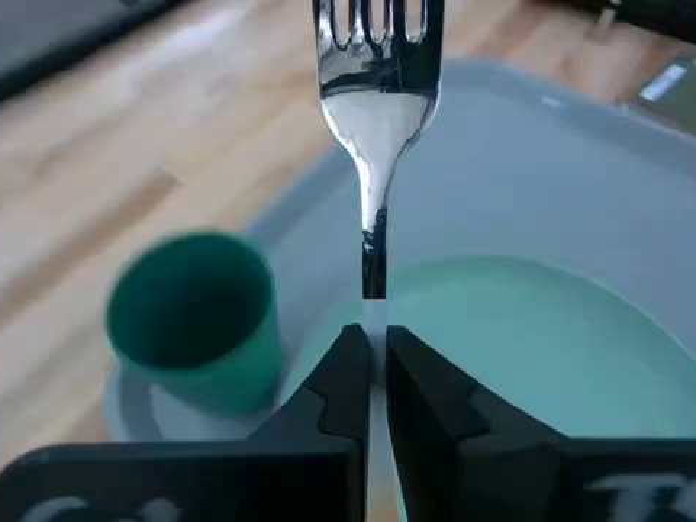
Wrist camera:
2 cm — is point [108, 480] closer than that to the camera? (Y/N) N
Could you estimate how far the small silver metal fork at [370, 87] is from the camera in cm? Along the camera's viewing axis, the small silver metal fork at [370, 87] is 9.7 cm out.
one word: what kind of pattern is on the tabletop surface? Woodgrain
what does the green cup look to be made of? It looks like it's made of plastic.
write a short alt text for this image A black gripper holds a metal fork upright above a grey tray with a green cup and a pale green plate.
